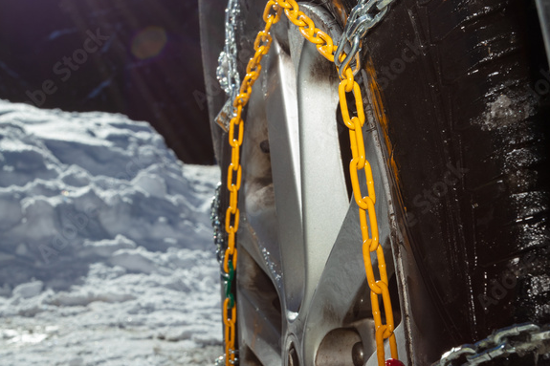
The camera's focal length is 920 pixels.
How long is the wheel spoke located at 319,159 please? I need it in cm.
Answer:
17.7 centimetres
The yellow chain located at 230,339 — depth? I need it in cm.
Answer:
76.4 centimetres
